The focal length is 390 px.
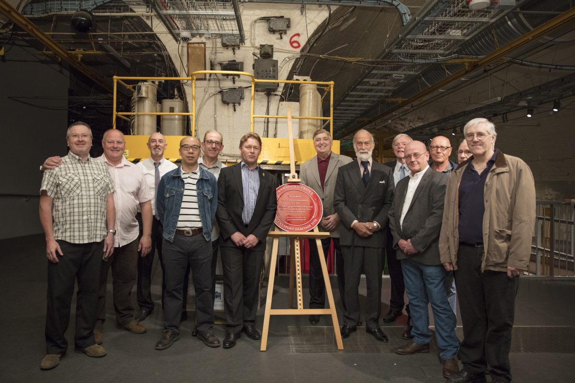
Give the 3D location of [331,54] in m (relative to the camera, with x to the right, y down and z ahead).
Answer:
(1.10, -3.44, 9.66)

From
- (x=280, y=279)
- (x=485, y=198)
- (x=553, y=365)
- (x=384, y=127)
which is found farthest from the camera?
(x=384, y=127)

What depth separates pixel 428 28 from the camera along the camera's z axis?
6566 mm

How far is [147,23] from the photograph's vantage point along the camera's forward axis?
7590mm

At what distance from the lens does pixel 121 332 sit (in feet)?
13.3

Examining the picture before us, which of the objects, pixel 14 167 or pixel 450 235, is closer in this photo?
pixel 450 235

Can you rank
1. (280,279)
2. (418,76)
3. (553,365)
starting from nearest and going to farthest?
(553,365), (280,279), (418,76)

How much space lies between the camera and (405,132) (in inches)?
637

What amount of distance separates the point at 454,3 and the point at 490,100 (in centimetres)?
551

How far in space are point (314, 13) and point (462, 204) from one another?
5.36m

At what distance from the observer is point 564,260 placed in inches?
310

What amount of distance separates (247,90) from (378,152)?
43.9 ft

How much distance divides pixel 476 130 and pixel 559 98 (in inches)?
342

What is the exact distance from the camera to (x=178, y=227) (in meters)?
3.71

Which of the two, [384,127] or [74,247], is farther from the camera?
[384,127]

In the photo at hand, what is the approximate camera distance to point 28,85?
36.7 feet

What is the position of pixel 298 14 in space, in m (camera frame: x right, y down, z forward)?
(0.20, -3.25, 7.07)

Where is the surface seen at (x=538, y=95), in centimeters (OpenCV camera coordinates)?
(601, -231, 921)

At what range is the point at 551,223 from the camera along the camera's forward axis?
734 cm

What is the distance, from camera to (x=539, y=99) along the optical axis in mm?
9805

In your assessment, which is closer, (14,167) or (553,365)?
(553,365)

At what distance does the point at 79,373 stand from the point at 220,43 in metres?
5.70

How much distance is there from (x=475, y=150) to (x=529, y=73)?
932cm
